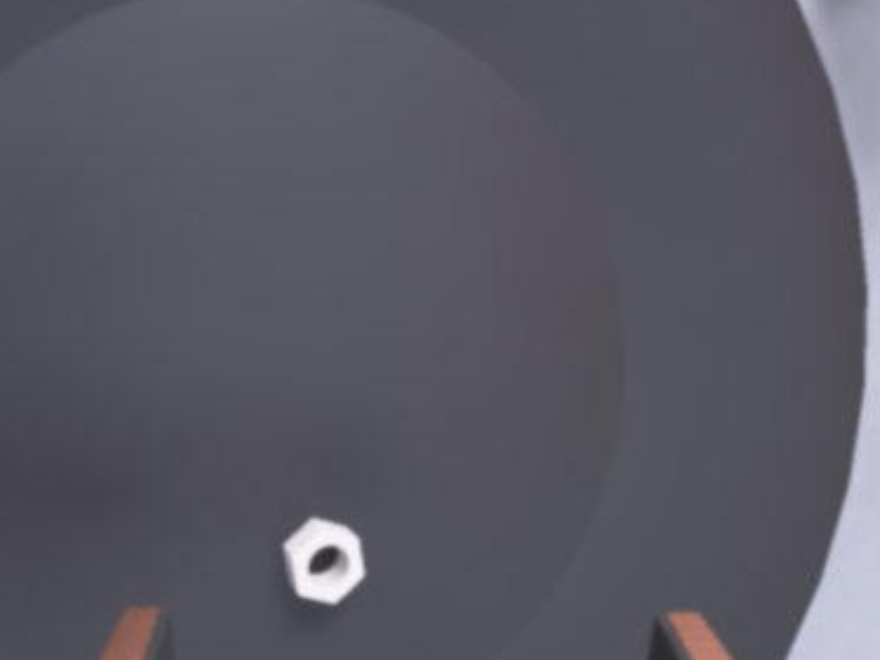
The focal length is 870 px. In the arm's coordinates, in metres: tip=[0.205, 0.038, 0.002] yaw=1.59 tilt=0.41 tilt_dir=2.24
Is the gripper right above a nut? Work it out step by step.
Nut: pixel (337, 576)
Where the gripper would land: (317, 537)
Error right in the picture ≈ 0.003 m
Error up in the picture ≈ -0.007 m
Picture right, in the arm's axes = (cos(yaw), sin(yaw)) = (cos(1.59), sin(1.59)) = (-0.019, 1.000)
Picture up, in the arm's axes = (-sin(yaw), cos(yaw)) = (-1.000, -0.019)
Move = error right * picture right + error up * picture up = 0.003 * (-0.019, 1.000) + (-0.007) * (-1.000, -0.019) = (0.007, 0.003) m
Goal = tip + move = (0.205, 0.038) + (0.007, 0.003) = (0.212, 0.041) m
Length of the move = sqrt(0.007^2 + 0.003^2) = 0.008 m
Lined up (within 0.02 m)? 0.008 < 0.02, so yes
